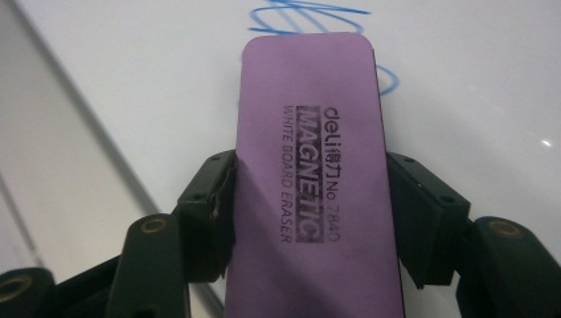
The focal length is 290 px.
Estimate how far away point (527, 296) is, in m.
0.05
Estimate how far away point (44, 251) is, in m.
0.12
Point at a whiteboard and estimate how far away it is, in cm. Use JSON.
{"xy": [147, 54], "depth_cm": 15.1}
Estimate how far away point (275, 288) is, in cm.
7.9
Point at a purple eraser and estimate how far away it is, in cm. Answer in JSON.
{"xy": [314, 268], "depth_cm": 7.9}
